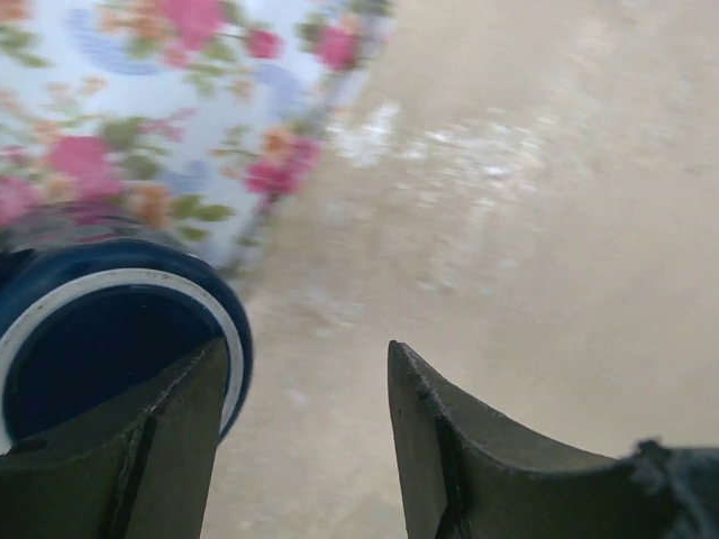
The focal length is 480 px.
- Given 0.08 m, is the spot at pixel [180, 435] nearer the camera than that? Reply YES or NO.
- NO
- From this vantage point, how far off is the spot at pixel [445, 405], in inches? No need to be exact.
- around 4 in
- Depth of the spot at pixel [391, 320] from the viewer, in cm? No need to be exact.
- around 25 cm
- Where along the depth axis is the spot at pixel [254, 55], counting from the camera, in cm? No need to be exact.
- around 21 cm
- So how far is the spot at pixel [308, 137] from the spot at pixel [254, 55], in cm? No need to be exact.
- around 4 cm
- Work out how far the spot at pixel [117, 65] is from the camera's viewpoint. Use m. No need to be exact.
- around 0.20 m
